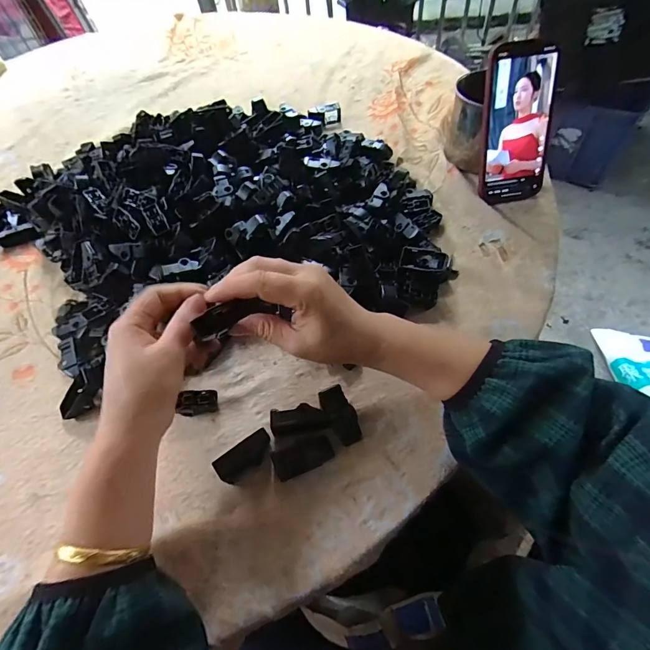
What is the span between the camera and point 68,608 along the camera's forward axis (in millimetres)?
216

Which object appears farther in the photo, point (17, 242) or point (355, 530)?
point (17, 242)

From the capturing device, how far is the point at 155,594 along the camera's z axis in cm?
23.9

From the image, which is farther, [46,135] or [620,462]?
[46,135]

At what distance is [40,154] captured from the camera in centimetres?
62.9

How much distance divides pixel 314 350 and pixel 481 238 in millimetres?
281

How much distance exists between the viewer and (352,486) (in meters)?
0.313

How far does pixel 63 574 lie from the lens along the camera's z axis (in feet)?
0.755

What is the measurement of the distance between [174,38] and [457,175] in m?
0.757

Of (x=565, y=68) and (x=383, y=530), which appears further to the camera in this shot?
(x=565, y=68)

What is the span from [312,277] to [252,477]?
17.8 cm

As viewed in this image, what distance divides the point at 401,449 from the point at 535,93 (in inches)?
16.31

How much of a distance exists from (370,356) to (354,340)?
0.018m

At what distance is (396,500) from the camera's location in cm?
30.6

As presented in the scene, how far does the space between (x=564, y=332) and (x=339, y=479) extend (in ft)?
4.106

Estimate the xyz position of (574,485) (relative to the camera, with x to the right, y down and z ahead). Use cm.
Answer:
(17.8, 11.4, 27.6)

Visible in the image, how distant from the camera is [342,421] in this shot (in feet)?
1.096

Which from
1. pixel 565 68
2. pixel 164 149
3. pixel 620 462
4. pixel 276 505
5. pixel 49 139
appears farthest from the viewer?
pixel 565 68

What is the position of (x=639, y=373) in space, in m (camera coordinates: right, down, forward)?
(0.893, 0.137, 1.100)

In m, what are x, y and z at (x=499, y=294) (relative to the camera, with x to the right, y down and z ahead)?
(0.182, -0.032, 0.405)

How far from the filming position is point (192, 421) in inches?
13.86

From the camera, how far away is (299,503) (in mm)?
311

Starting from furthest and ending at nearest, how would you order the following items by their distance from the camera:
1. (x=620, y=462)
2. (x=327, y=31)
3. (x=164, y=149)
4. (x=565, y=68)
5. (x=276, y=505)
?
(x=565, y=68)
(x=327, y=31)
(x=164, y=149)
(x=276, y=505)
(x=620, y=462)
